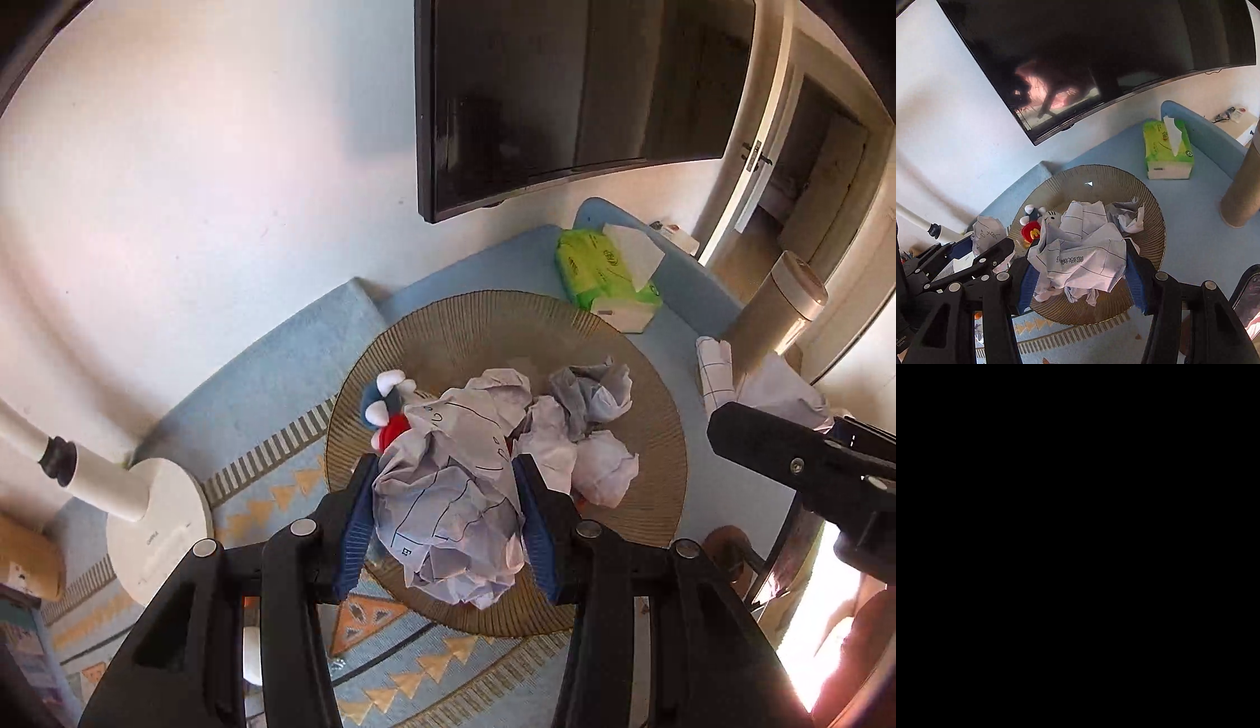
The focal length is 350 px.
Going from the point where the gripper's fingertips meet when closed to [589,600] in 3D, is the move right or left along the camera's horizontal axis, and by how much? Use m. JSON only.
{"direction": "right", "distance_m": 0.029}

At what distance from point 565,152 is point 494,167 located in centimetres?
8.7

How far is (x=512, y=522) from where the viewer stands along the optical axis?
3.45 inches

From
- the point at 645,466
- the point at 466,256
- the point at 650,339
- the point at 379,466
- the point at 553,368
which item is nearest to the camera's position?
the point at 379,466

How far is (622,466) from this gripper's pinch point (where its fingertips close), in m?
0.166

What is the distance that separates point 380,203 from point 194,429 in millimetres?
300

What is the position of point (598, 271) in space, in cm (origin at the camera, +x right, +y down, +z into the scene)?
(17.4, -11.5, 34.8)

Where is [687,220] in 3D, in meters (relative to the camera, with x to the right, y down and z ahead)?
(1.073, -0.676, 1.127)

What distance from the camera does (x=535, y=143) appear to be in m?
0.213

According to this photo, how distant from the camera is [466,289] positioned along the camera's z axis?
407 mm

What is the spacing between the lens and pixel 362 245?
1.053ft

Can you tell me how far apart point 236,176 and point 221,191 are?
0.60 inches

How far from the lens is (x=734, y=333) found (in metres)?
0.274

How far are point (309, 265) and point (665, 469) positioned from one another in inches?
13.97

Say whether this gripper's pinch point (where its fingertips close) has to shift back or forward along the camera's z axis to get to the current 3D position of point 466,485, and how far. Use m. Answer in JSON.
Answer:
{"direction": "back", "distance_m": 0.043}

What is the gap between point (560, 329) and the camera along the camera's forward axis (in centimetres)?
29.5

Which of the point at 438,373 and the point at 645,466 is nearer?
the point at 645,466

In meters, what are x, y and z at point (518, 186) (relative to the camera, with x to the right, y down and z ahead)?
(0.057, -0.145, 0.235)

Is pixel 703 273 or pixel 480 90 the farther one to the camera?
pixel 703 273

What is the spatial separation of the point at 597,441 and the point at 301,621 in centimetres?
24.2

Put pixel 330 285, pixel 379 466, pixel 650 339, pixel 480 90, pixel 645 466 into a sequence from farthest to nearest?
pixel 650 339 → pixel 330 285 → pixel 645 466 → pixel 480 90 → pixel 379 466

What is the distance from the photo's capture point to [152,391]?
246 mm

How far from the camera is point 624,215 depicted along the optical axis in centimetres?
40.2

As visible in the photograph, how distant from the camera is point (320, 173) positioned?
0.761 ft

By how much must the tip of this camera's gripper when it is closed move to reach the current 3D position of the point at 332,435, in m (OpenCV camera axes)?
(-0.077, 0.008, 0.095)

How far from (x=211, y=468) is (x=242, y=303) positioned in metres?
0.163
